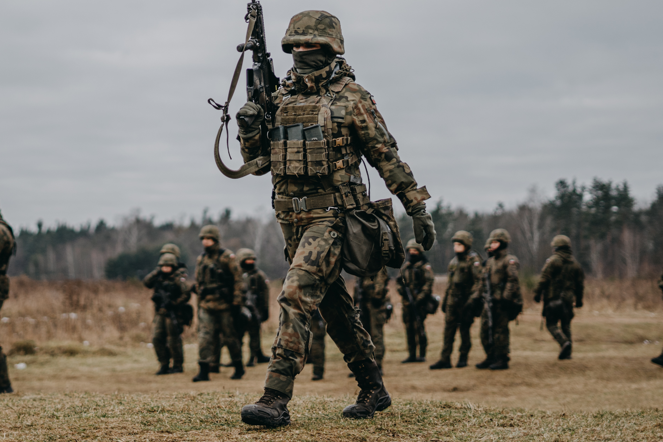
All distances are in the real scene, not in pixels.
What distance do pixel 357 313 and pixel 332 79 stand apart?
1.63m

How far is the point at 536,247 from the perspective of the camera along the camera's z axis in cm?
6411

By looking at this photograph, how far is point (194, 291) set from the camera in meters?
12.9

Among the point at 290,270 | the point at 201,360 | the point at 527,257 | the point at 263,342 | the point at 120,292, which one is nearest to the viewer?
the point at 290,270

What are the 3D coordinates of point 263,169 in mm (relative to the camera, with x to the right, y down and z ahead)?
(-476, -362, 5094)

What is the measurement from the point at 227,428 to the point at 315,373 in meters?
7.72

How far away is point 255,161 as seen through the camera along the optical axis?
5082 mm

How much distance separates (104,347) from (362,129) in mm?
14101

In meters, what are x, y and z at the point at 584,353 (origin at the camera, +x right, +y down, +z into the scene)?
(5.35, 2.81, 16.00)

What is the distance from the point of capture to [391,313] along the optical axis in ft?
43.2

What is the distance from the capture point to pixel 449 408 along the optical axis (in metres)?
5.75

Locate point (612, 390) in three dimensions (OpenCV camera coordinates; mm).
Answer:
(4044, 2434, 10901)

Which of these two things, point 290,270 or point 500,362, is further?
point 500,362

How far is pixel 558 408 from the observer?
352 inches

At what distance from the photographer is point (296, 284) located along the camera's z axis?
4532 mm

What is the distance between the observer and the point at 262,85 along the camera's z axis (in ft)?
17.0

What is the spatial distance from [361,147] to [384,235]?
2.01 feet

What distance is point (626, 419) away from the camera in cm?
570

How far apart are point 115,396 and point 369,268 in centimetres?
280

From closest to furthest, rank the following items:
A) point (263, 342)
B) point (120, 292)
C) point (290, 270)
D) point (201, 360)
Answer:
point (290, 270), point (201, 360), point (263, 342), point (120, 292)

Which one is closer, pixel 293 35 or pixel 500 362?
pixel 293 35

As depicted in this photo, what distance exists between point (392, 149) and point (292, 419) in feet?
6.26

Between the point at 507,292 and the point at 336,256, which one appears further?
the point at 507,292
